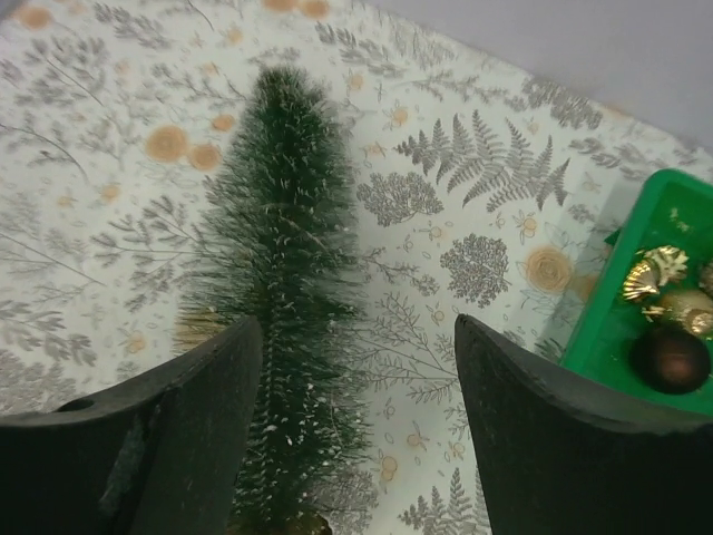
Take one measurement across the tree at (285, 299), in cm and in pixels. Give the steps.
Real size ≈ 14.1 cm
Edges: (183, 307), (355, 295)
Size in the image = sqrt((355 - 183)^2 + (307 - 295)^2) = 172 px
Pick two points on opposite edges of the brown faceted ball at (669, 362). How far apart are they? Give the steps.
Real size ≈ 4.6 cm
Edges: (654, 389), (687, 332)
Size in the image = sqrt((687 - 654)^2 + (389 - 332)^2) = 66 px
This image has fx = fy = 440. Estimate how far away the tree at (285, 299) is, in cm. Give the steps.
Depth = focal length * real size / size in the image = 440 * 14.1 / 172 = 36.1 cm
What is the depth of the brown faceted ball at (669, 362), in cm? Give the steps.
Depth = focal length * real size / size in the image = 440 * 4.6 / 66 = 30.7 cm
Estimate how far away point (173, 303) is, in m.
0.356
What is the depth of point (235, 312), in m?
0.353
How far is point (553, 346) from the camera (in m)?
0.342
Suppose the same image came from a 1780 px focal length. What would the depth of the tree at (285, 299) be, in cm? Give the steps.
Depth = focal length * real size / size in the image = 1780 * 14.1 / 172 = 145.9 cm
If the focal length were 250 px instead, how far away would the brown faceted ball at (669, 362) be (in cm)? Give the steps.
Depth = focal length * real size / size in the image = 250 * 4.6 / 66 = 17.4 cm
